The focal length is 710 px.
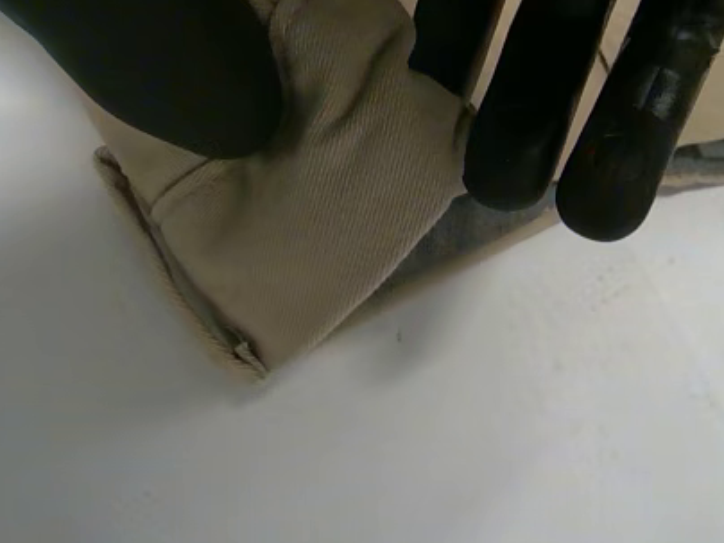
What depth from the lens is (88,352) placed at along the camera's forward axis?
0.509 ft

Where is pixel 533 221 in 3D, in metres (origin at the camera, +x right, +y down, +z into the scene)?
(0.053, -0.016, 0.218)

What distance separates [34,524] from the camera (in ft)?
0.468

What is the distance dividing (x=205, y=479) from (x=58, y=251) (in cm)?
6.0

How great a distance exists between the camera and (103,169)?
16.6 centimetres

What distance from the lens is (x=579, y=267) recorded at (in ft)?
0.722

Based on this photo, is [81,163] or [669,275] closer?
[81,163]

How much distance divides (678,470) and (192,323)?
0.490ft

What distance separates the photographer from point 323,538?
0.163 m

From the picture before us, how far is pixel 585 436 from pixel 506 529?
0.037 metres

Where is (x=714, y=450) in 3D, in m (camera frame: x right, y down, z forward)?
(0.110, 0.056, 0.221)

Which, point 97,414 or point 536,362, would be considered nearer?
point 97,414

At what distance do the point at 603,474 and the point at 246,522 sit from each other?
0.101 metres

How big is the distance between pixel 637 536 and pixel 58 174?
178 millimetres

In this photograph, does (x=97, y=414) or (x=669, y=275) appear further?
(x=669, y=275)

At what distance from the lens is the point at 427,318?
190mm

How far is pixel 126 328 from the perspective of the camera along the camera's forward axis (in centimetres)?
15.9

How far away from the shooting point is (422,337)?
18.8cm

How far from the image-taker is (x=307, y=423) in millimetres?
169

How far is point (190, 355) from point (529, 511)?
95 mm

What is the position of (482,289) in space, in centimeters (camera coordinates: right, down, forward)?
(3.4, 0.5, 20.1)
